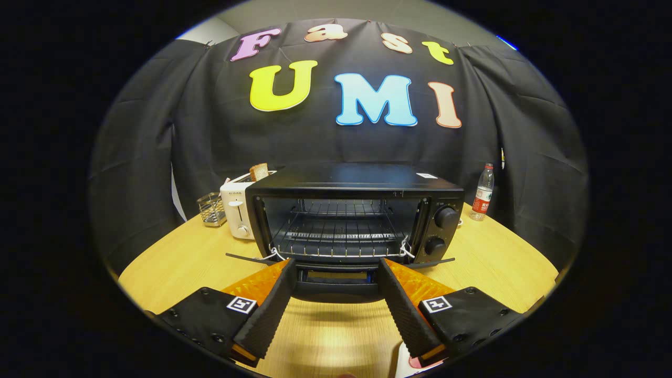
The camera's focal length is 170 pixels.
### Quick one: pixel (246,227) nearer the lens than pixel (427,81)? Reply YES or NO.
YES

### Relative to the camera, is pixel (425,129) nearer than pixel (257,292)? Reply YES or NO.
NO

### How far back from the lens is pixel (379,302)? Report lengths in centimeters. No need to be exact.
21

### What depth would a depth sensor at the camera report for pixel (249,301)? Report lengths in centimeters. No need to be exact.
6

### What's the camera depth reading for pixel (260,113)? Report lengths in centimeters. No need to be exact.
57

### Pixel (249,301) from pixel (379,302), distance? Report lengths in centimeters. No need to be exact.
24

